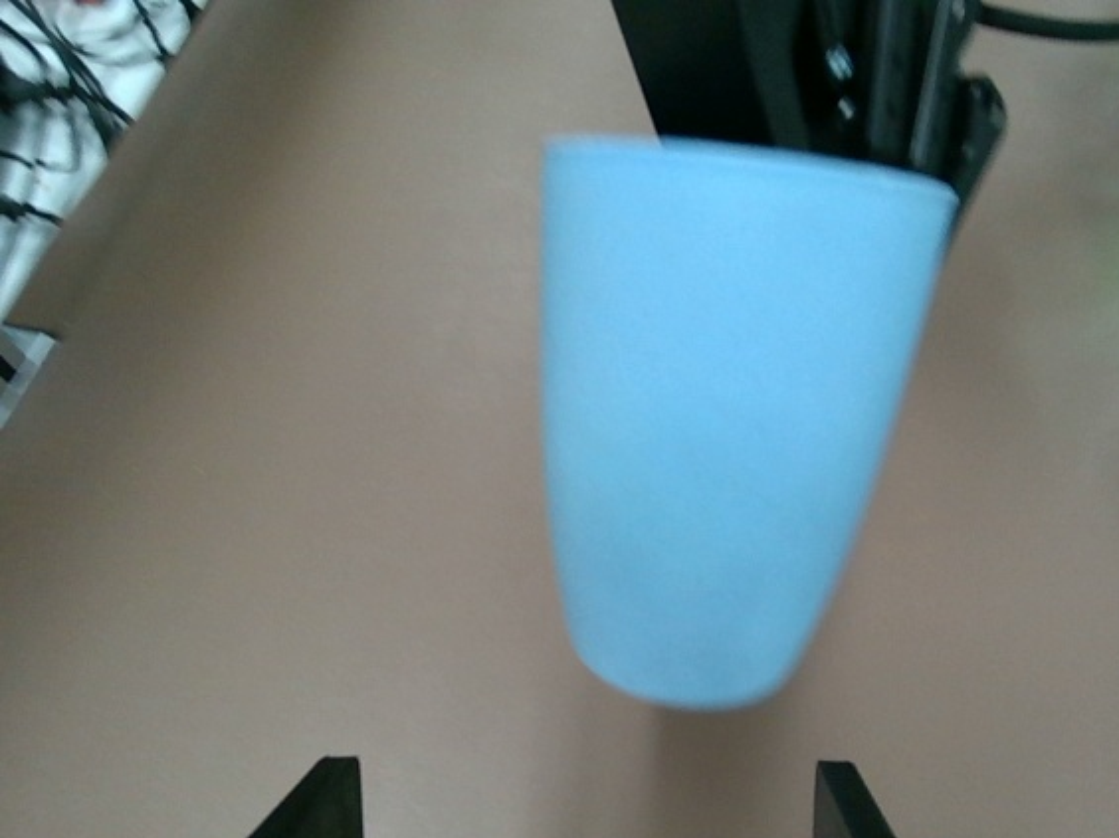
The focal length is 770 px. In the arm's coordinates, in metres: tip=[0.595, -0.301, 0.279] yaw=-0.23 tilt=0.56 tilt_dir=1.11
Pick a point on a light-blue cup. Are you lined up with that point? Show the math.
Light-blue cup: at (737, 292)
Spot straight below the gripper: (554, 824)
Error right in the picture ~ 0.026 m
Error up in the picture ~ 0.091 m
Picture right, in the arm's axes = (cos(yaw), sin(yaw)) = (cos(-0.23), sin(-0.23)) = (0.974, -0.228)
Picture up, in the arm's axes = (-sin(yaw), cos(yaw)) = (0.228, 0.974)
Move = error right * picture right + error up * picture up = 0.026 * (0.974, -0.228) + 0.091 * (0.228, 0.974) = (0.046, 0.083) m
Target = tip + move = (0.595, -0.301) + (0.046, 0.083) = (0.641, -0.218) m
Distance to move = sqrt(0.046**2 + 0.083**2) = 0.095 m
Lined up (within 0.02 m)? 0.095 >= 0.02, so no
